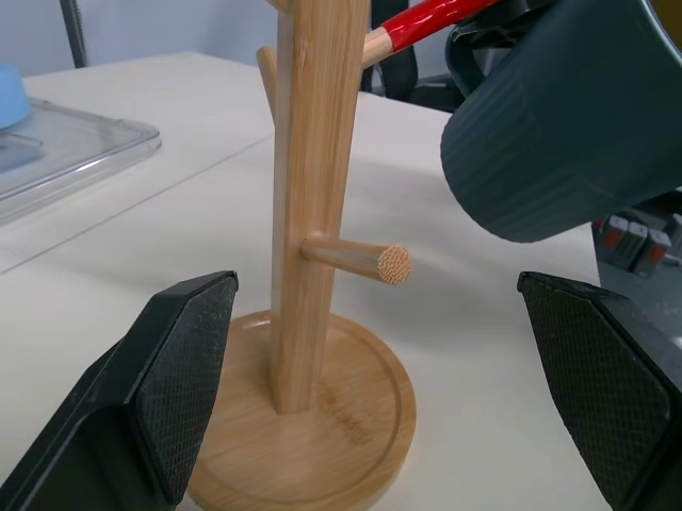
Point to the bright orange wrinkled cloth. I can't see the bright orange wrinkled cloth here.
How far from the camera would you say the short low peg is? Around 13 cm
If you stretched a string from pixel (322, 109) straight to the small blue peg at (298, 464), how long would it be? I can't spot any small blue peg.
